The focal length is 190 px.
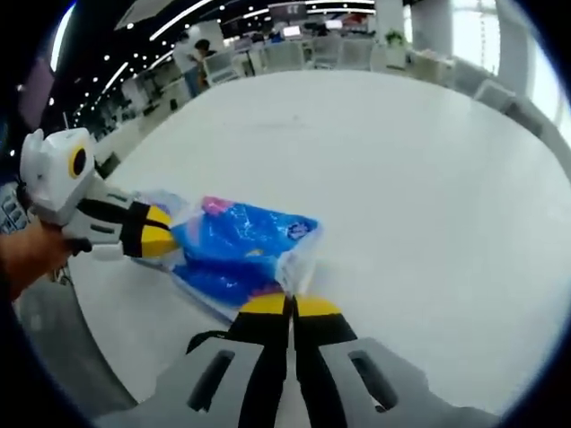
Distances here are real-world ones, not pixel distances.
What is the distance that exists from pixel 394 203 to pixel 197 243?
0.738ft

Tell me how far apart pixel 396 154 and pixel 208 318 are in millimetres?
344

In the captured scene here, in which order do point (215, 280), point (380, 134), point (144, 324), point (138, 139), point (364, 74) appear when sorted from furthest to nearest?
point (138, 139) → point (364, 74) → point (380, 134) → point (144, 324) → point (215, 280)

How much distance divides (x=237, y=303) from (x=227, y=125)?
0.44 m

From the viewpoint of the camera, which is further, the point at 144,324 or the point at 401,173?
the point at 401,173

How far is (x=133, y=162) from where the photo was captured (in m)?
0.49

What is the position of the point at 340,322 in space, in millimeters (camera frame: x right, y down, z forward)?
(25, 50, 75)

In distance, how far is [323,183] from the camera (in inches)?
9.81

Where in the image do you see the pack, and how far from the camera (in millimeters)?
(237, 249), 158 millimeters

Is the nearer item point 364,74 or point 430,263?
point 430,263

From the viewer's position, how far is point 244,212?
177 mm

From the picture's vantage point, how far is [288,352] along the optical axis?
137 millimetres

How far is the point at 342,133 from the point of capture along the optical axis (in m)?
0.32

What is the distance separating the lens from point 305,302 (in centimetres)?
9.3

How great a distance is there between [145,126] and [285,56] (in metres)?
3.95

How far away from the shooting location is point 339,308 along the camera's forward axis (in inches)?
6.07

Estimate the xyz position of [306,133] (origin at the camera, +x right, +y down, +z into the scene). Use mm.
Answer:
(40, -153, 337)

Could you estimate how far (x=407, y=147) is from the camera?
0.27 m
